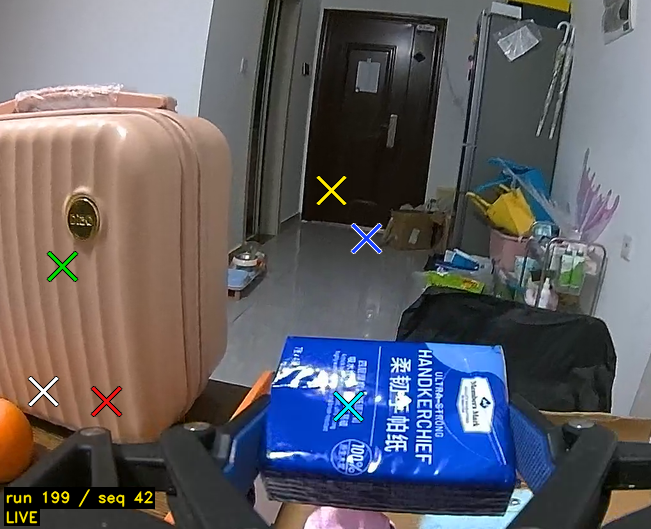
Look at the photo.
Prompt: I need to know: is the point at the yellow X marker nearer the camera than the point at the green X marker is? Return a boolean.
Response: false

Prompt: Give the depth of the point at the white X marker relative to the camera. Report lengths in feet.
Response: about 1.0 ft

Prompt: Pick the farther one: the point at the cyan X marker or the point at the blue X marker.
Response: the point at the blue X marker

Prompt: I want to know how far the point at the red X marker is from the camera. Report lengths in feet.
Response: about 1.0 ft

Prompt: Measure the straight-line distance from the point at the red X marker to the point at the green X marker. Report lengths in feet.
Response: about 0.3 ft

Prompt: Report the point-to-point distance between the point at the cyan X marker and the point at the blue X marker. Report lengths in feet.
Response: about 13.7 ft

